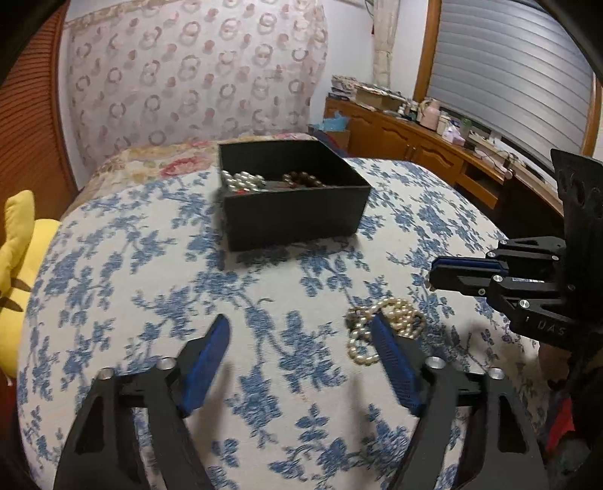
(1) the camera and the surface at [463, 261] more than 8.4 cm apart? True or false?
Solution: True.
(2) Estimate the camera's range to the surface at [150, 204]. Measure in cm.
Solution: 23.5
(3) Distance from camera: which is greater, the surface at [254, 236] or the surface at [199, 391]?
Solution: surface at [254, 236]
(4) Distance of the surface at [460, 203] from the lens, in cm?
Solution: 34.4
(5) how far away is the surface at [207, 235] from the camera in this shot
Measure in cm.
Solution: 20.9
(6) From the surface at [254, 236], how far is the surface at [150, 204], in cm?
Solution: 15.9
(7) Straight-line distance, the surface at [199, 391] to the surface at [188, 79], in cm?
Solution: 210.1
(8) i need the depth for the surface at [188, 79]
Measure in cm.
Solution: 128.8
